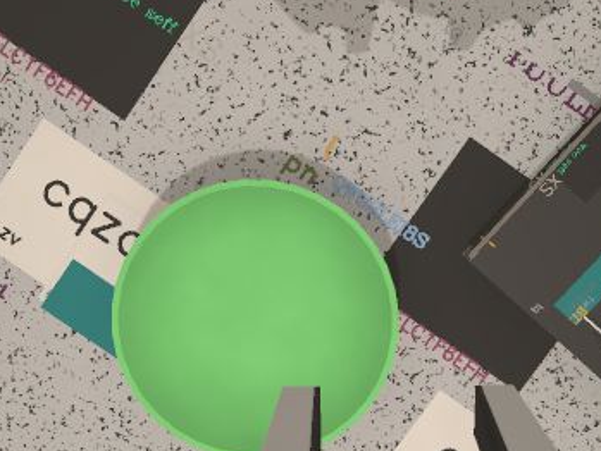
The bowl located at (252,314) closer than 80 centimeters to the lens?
Yes
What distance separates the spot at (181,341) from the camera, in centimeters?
Around 32.3 centimeters
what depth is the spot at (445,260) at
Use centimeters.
Around 31.8 centimeters
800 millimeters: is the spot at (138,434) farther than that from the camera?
No
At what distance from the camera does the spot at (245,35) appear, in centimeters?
Around 30.8 centimeters
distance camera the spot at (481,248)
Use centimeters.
Around 29.9 centimeters
